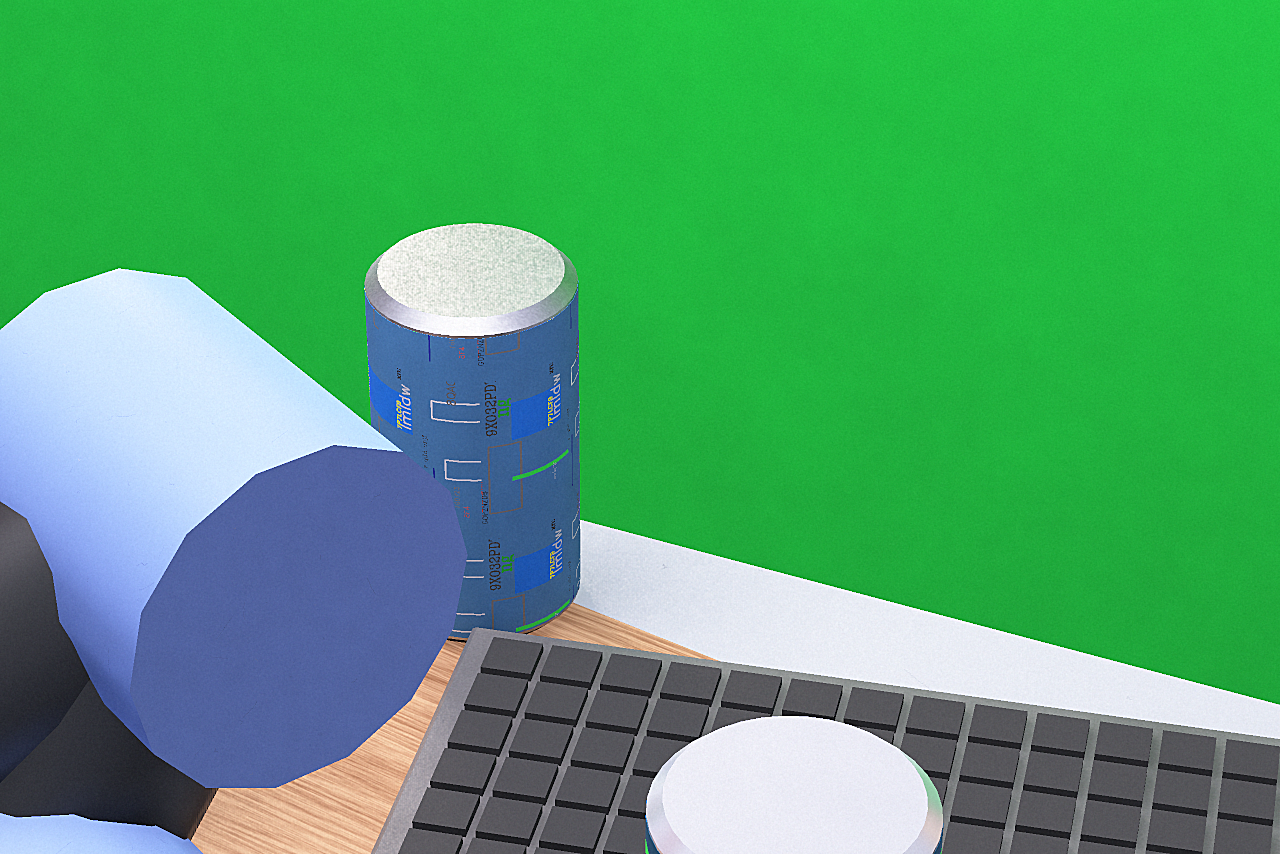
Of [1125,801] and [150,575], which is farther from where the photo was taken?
[1125,801]

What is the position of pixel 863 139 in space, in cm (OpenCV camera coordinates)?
(9.1, -11.7, 131.2)

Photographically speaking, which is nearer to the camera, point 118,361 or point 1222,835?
point 118,361

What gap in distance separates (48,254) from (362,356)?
0.557 feet

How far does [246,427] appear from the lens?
617 mm

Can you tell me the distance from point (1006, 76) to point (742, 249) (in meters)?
0.152

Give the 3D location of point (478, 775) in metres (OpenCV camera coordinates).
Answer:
(-0.048, 0.103, 0.956)

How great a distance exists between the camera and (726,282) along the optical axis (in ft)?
4.518

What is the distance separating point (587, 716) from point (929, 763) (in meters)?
0.104

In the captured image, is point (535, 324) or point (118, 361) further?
point (535, 324)

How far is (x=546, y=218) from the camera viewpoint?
1401mm

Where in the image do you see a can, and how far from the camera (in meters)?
(487,406), 0.986 meters

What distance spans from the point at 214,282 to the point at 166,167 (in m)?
0.060

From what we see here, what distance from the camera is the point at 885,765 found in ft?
2.668

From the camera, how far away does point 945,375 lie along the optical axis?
4.440 ft

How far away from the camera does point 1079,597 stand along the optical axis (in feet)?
4.533

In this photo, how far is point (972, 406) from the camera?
4.447 feet

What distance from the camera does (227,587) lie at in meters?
0.612
